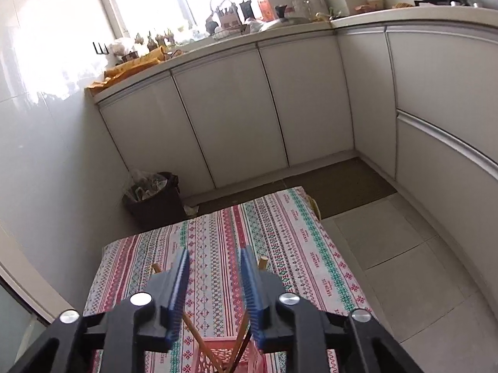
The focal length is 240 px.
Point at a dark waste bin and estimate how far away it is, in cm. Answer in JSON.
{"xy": [162, 209], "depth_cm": 102.2}
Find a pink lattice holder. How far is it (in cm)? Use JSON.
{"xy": [249, 366], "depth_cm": 22.3}
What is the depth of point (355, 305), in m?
0.321
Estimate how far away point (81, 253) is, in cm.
67.9
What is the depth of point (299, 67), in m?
0.936
